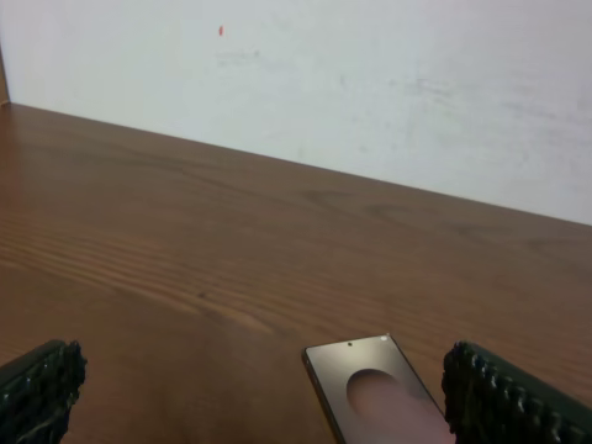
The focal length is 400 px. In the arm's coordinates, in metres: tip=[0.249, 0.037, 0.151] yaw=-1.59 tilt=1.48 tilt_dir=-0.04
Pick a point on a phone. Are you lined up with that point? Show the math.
Phone: at (380, 408)
Going straight down, the gripper lands: below the image
Error right in the image ≈ 0.102 m
Error up in the image ≈ 0.099 m
Image right, in the arm's axes = (cos(yaw), sin(yaw)) = (cos(-1.59), sin(-1.59)) = (-0.019, -1.000)
Image up, in the arm's axes = (-sin(yaw), cos(yaw)) = (1.000, -0.019)
Move = error right * image right + error up * image up = 0.102 * (-0.019, -1.000) + 0.099 * (1.000, -0.019) = (0.097, -0.104) m
New position = tip + move = (0.249, 0.037) + (0.097, -0.104) = (0.346, -0.067) m
Distance to move = sqrt(0.097^2 + (-0.104)^2) = 0.142 m
Lined up (within 0.02 m)? 0.142 >= 0.02, so no
